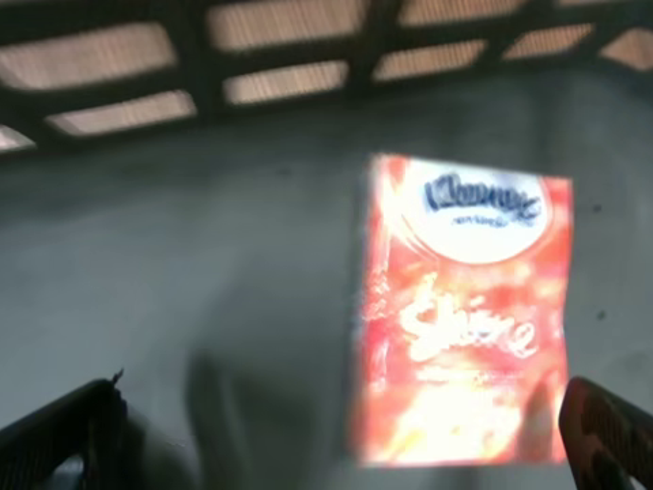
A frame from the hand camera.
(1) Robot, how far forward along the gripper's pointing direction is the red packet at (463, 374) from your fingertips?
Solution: About 0.4 inches
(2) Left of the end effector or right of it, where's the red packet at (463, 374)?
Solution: Right
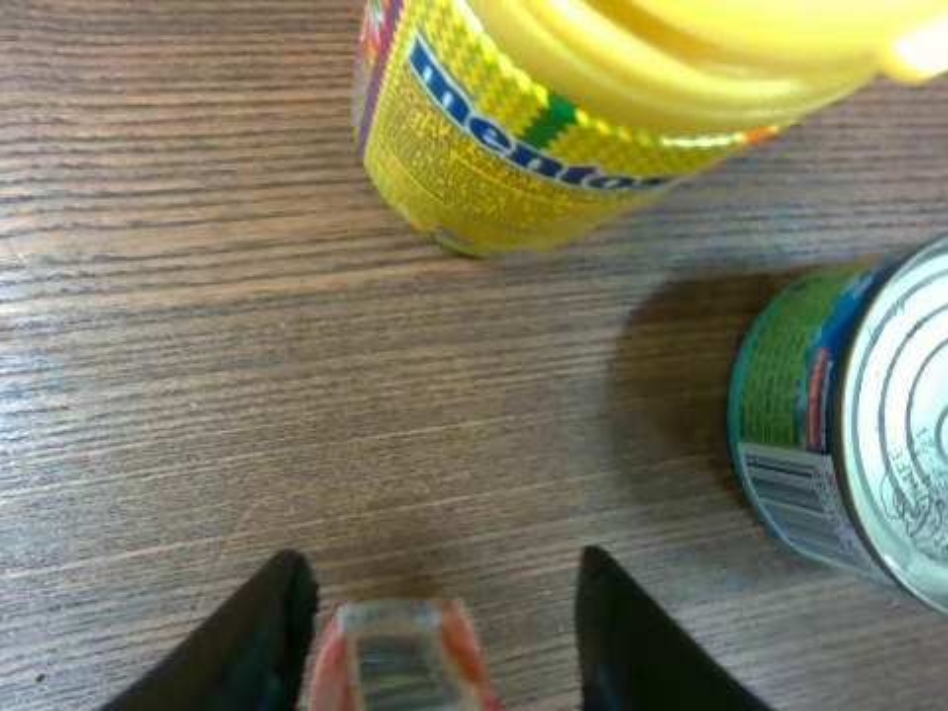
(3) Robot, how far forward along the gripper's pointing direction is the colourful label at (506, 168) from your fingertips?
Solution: About 0.6 inches
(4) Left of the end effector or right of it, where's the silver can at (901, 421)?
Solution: Right
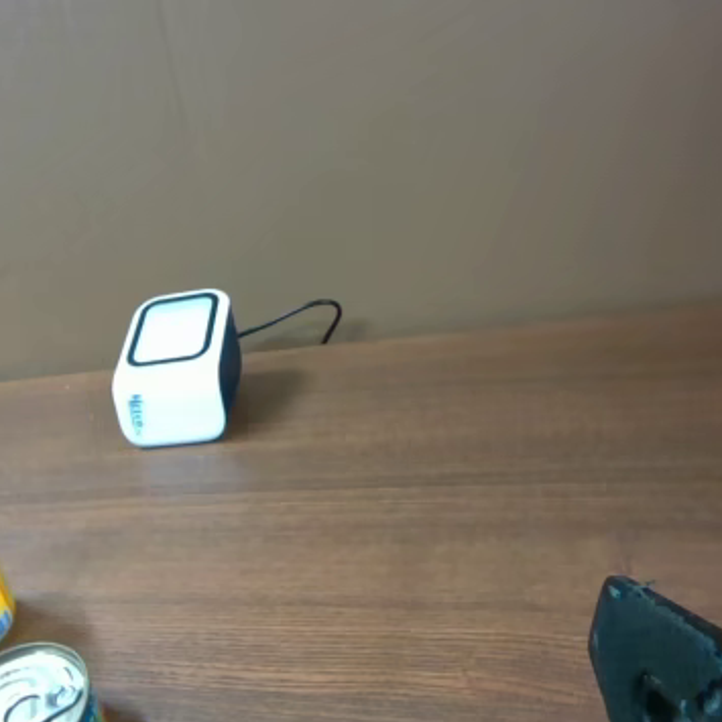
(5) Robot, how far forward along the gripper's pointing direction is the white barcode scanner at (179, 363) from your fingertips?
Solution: About 15.8 inches
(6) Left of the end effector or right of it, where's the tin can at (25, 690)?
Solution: Left
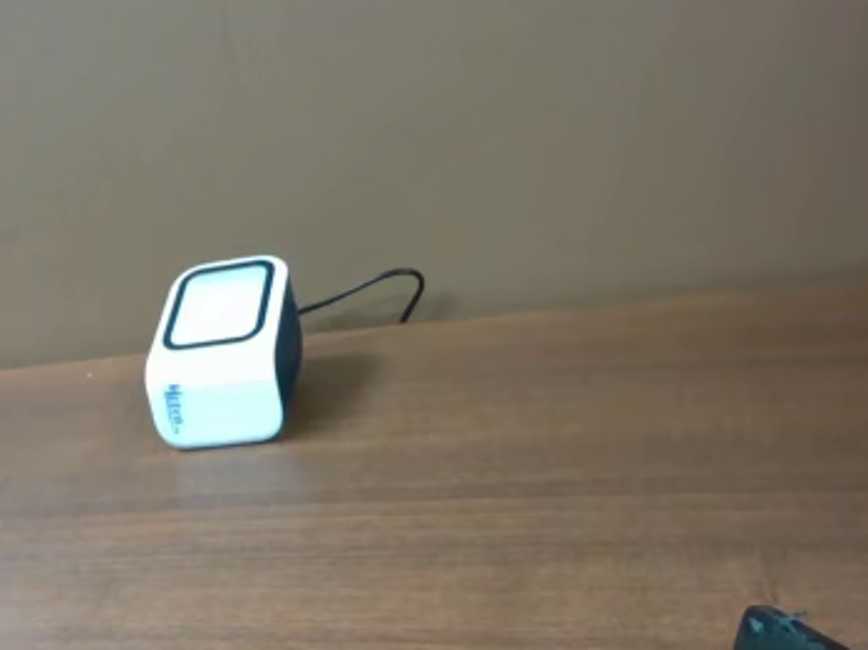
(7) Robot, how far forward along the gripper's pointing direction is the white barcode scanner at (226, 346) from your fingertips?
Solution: About 15.8 inches
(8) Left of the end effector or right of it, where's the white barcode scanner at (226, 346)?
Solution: Left
